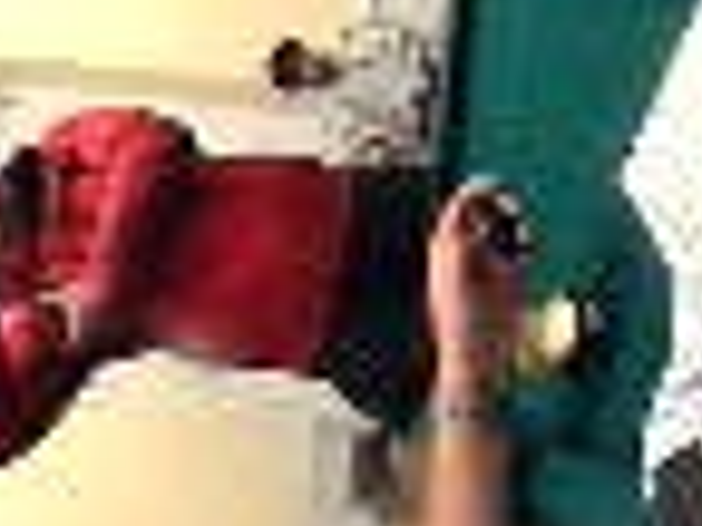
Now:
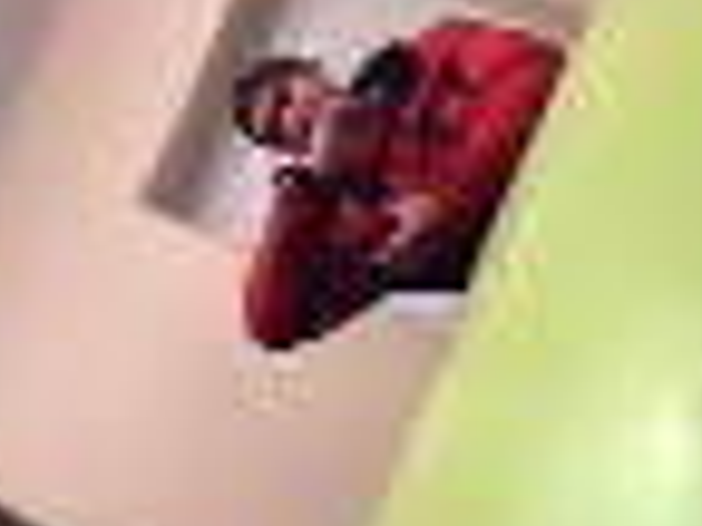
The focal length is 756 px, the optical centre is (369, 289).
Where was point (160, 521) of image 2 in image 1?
out of view
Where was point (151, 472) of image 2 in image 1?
out of view
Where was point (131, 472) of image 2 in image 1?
out of view
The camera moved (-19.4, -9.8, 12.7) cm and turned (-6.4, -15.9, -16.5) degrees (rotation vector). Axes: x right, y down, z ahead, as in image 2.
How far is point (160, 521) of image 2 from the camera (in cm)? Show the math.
Same point in image 1: out of view, so can't triangulate
Depth ≈ 262.4 cm
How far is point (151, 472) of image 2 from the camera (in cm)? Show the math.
Same point in image 1: out of view, so can't triangulate
Depth ≈ 269.3 cm
